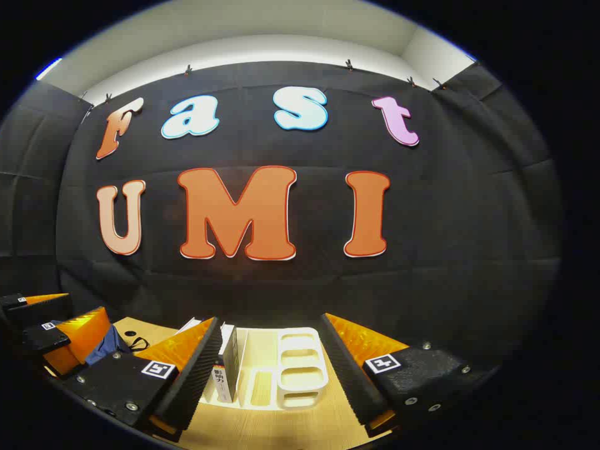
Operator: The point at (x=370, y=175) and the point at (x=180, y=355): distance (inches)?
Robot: 25.7 inches
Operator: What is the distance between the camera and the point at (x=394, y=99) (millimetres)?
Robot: 619 millimetres
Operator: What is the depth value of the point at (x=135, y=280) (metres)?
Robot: 0.534 metres
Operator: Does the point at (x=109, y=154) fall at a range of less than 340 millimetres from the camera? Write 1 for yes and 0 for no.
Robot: 0
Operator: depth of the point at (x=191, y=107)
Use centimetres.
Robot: 55.0 centimetres
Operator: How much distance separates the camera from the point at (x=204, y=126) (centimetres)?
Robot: 54.5 centimetres
